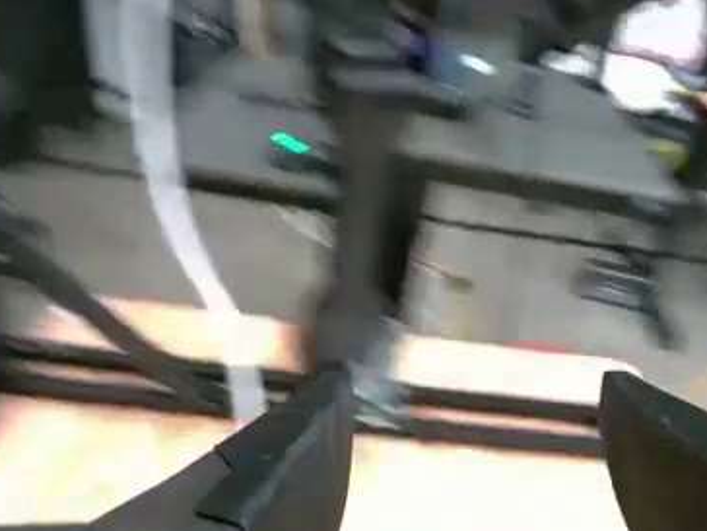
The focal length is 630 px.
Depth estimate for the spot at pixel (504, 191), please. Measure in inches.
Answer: 34.5
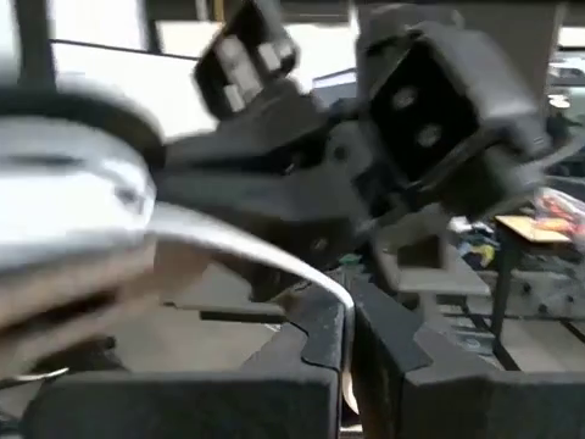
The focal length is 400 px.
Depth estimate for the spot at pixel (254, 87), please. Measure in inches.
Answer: 7.2
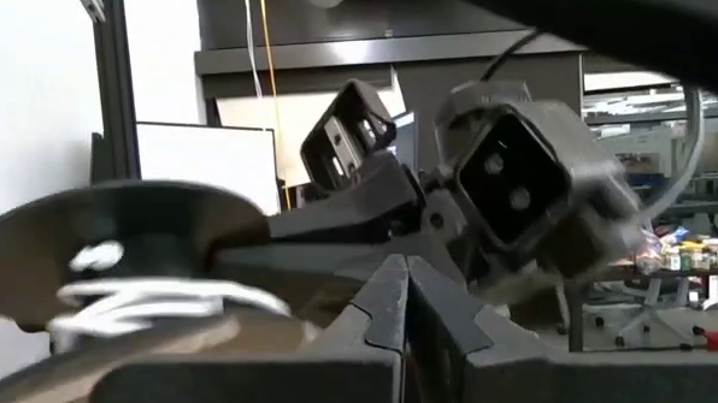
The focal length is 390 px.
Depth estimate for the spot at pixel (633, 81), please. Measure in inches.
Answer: 134.1
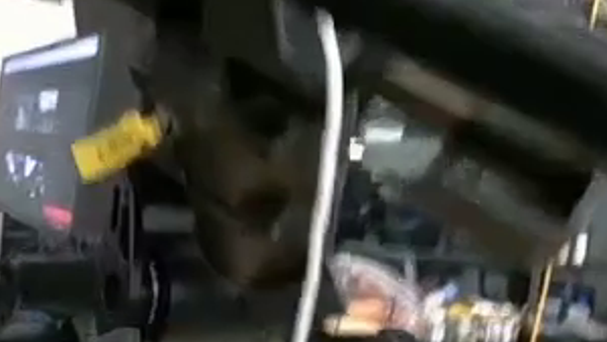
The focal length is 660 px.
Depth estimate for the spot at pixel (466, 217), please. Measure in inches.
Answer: 5.8
